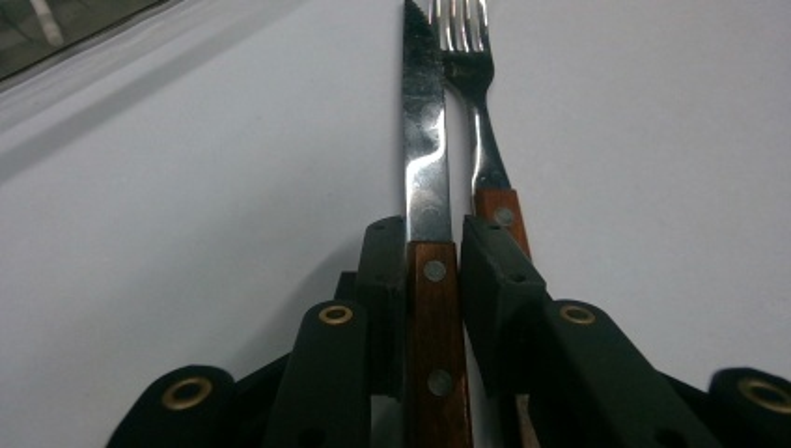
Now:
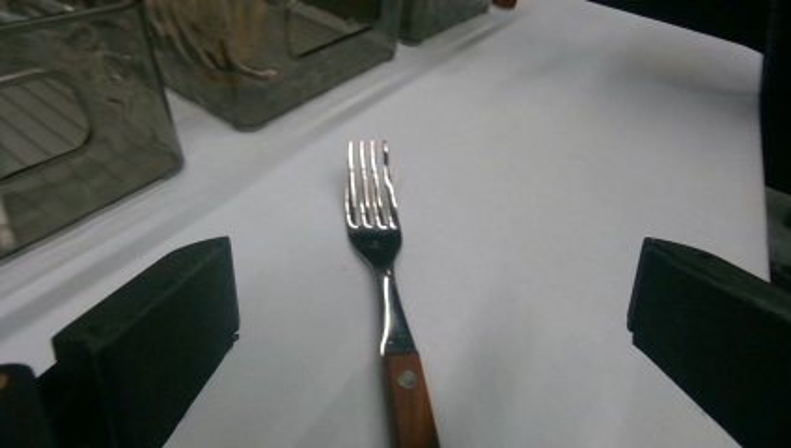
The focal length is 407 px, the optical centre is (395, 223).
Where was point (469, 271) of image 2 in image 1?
[572, 111]
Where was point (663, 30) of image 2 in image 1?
out of view
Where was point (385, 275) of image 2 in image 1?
[475, 107]
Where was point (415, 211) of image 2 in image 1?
[511, 37]
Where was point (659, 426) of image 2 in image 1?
[778, 294]
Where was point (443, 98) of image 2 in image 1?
out of view
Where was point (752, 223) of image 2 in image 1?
out of view
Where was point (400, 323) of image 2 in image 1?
[493, 159]
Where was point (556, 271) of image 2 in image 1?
[677, 120]
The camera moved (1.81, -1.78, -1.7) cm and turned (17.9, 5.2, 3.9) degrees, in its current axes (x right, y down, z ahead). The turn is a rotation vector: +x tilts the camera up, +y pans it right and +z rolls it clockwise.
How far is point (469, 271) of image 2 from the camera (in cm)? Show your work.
Same point in image 1: (572, 111)
Lens distortion: small
Corrected for the turn = (572, 111) rotated by (-17.9, -5.2, -3.9) degrees = (520, 233)
Shift in x = 520 − 469 = 51 px
Pixels from centre = 520 − 395 = 125 px
Depth = (focal length × move right − pixels from centre × move ahead) ÷ shift = (407 × 1.81 − 125 × (-1.7)) ÷ 51 = (736.67 − (-212.5)) ÷ 51 = 949.17 ÷ 51 = 18.6 cm
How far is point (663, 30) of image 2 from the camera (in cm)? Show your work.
Same point in image 1: out of view, so can't triangulate
Estimated depth ≈ 45.3 cm
